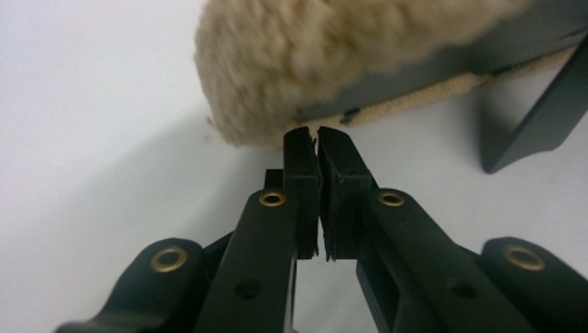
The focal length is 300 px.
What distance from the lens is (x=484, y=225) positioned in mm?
143

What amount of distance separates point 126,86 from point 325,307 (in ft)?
0.471

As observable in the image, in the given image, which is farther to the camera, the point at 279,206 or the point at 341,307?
the point at 341,307

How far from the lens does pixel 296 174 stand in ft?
0.275

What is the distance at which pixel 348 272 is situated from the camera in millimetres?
127

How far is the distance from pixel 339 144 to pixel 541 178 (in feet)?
0.432

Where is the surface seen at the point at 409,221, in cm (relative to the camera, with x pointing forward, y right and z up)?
(6.6, 2.6, -1.2)

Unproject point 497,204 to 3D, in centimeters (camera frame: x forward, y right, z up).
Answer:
(14.9, 10.2, -1.9)

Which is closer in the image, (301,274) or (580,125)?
(301,274)

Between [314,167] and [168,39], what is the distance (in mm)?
133

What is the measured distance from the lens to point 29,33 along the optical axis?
0.159 m

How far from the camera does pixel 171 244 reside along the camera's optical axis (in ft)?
0.207

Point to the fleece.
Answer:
[326,63]

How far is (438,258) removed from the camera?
5.5cm

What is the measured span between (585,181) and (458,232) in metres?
0.086

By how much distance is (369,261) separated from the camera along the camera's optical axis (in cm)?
7.3

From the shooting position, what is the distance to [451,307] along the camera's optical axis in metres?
0.046

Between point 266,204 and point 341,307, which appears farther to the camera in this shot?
point 341,307
